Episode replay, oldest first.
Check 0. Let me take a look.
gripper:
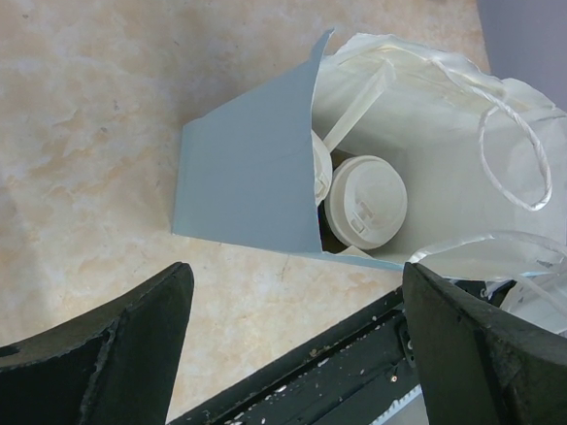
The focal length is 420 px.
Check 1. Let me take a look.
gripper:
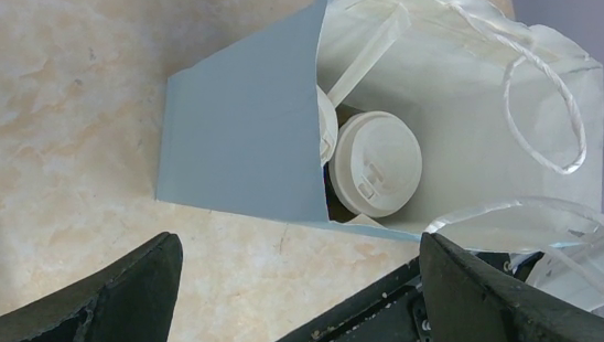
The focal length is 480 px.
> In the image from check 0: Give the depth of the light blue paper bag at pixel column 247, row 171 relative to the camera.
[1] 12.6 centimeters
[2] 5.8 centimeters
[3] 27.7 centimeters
[3]
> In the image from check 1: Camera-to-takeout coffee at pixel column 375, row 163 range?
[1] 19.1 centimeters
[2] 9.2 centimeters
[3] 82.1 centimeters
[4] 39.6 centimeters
[4]
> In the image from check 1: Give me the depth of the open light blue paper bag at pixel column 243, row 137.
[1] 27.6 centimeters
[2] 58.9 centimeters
[1]
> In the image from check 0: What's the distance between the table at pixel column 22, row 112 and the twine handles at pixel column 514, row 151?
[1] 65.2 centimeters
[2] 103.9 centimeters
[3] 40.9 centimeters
[3]
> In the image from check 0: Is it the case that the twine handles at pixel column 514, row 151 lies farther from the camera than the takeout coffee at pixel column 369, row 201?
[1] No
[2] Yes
[1]
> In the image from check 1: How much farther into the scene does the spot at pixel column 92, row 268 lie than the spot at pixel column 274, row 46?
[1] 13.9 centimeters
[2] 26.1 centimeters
[1]
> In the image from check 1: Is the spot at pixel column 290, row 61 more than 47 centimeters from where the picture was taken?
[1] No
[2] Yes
[1]
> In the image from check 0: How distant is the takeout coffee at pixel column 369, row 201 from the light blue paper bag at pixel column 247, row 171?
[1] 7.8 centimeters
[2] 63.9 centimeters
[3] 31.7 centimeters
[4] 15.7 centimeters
[4]
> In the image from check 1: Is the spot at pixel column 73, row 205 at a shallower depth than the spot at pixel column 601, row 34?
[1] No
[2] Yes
[2]
